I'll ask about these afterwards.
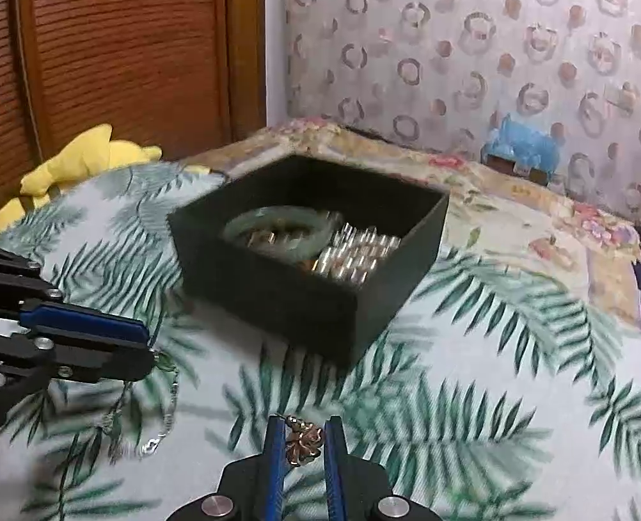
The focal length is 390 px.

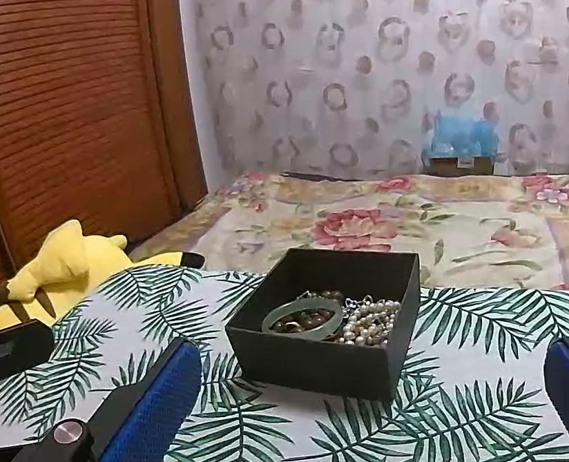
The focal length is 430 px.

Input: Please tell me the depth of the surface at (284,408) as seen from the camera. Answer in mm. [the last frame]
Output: That's 308 millimetres.
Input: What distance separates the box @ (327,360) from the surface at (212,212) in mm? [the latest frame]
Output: Roughly 1191 millimetres.
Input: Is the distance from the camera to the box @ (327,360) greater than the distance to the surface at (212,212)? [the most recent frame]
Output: No
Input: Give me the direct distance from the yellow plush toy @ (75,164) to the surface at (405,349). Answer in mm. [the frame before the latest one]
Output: roughly 711 millimetres
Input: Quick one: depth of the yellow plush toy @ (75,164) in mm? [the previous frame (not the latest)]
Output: 639 millimetres, roughly.
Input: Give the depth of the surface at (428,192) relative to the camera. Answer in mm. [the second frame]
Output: Approximately 1367 millimetres.
